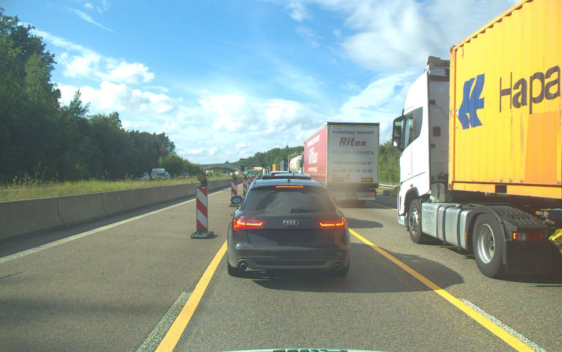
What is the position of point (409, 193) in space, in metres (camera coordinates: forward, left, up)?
(11.65, -3.04, -0.47)

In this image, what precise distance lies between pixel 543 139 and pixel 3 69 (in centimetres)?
5218

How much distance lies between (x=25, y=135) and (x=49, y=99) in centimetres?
642

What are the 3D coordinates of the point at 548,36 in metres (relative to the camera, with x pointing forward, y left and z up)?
(5.97, -3.32, 1.64)

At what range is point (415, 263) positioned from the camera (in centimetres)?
834

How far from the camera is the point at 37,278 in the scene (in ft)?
22.7

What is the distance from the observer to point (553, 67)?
5.88 meters

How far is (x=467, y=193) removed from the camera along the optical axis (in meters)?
8.88

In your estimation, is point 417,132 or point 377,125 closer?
point 417,132

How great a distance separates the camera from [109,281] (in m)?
6.71

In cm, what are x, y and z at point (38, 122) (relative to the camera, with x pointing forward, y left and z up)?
(5501, 2881, 564)

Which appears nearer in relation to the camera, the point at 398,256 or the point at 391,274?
the point at 391,274

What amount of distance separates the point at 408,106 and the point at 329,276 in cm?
645

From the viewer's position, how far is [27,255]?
8.70 metres

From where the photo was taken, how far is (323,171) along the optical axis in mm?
24293

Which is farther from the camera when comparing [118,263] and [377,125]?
[377,125]

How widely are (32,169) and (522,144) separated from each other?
57445 mm

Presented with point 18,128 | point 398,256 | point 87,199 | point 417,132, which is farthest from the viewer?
point 18,128

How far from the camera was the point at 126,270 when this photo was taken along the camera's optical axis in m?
7.55

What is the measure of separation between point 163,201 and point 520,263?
20.9 meters

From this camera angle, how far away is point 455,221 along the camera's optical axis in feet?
28.4

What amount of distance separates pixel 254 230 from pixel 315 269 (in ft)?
3.38

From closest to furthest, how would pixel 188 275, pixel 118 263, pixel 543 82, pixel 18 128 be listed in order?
pixel 543 82, pixel 188 275, pixel 118 263, pixel 18 128
